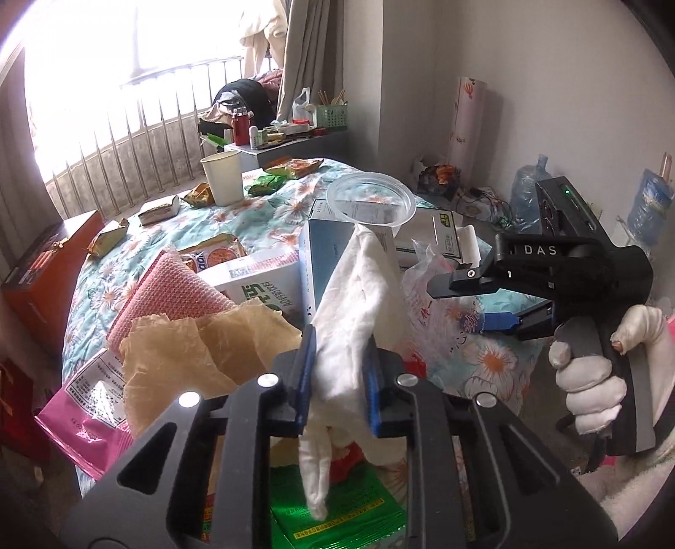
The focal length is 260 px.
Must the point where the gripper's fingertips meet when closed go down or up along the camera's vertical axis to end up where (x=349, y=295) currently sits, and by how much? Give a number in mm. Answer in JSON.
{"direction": "up", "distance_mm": 20}

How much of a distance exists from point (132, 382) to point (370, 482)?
0.486 feet

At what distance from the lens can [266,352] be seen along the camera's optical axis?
13.0 cm

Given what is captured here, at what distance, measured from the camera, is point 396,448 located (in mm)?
95

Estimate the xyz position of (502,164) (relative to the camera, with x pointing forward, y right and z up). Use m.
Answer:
(1.345, 1.060, 0.674)

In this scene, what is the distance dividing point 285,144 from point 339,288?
3.546 ft

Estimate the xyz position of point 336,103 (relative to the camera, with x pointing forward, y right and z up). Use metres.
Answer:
(1.195, -0.013, 0.886)

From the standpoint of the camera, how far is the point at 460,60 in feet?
3.75

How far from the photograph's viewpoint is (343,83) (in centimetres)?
125.0

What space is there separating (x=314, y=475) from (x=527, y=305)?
276mm

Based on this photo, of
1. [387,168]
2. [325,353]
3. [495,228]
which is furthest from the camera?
[387,168]

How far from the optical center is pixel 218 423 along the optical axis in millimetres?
64

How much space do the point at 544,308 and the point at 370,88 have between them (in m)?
1.40

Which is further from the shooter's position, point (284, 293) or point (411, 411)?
point (284, 293)

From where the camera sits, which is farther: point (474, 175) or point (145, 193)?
point (145, 193)

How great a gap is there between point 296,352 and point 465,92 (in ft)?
5.30

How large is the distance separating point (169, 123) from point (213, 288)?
2273mm

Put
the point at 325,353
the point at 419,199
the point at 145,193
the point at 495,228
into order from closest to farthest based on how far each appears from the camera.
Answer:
the point at 325,353, the point at 419,199, the point at 495,228, the point at 145,193

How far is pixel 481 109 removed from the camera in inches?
45.07

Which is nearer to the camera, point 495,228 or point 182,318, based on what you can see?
point 182,318

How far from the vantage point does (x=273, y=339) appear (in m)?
0.13

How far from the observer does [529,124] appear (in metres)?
1.07

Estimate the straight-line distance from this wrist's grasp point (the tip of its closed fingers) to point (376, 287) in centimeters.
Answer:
3.3

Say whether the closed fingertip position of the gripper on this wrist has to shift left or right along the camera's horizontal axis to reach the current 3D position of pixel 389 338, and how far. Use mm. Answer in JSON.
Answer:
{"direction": "right", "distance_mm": 26}

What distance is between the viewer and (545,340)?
0.734 feet

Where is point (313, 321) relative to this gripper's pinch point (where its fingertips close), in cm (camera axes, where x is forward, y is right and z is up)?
(0.5, -1.3, 0.7)

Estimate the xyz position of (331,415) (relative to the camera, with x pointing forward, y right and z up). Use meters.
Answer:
(0.094, -0.003, -0.060)
